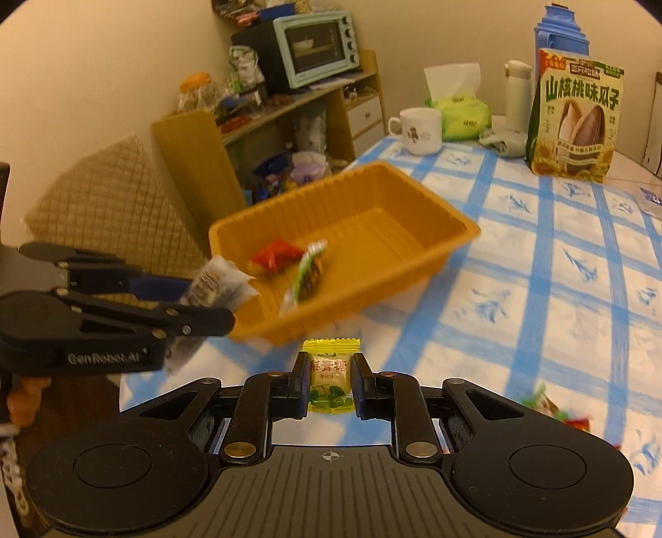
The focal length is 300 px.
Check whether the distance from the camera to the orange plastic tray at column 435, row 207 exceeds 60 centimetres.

no

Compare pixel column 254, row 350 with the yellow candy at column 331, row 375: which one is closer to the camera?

the yellow candy at column 331, row 375

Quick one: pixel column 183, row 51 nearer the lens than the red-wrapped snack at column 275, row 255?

no

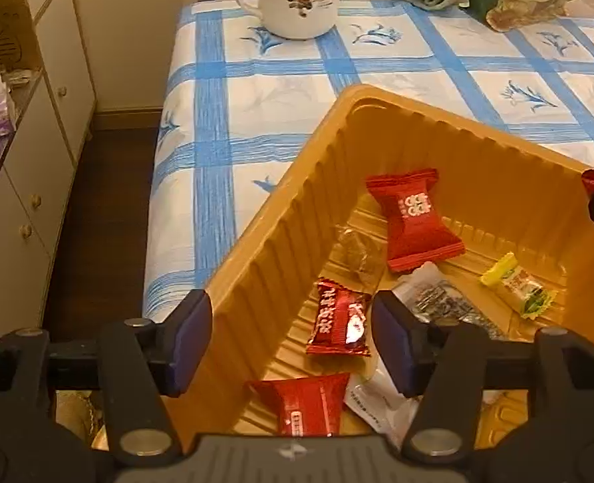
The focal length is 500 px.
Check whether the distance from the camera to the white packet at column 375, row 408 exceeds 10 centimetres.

yes

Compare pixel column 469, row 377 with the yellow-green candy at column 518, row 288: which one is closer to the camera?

pixel column 469, row 377

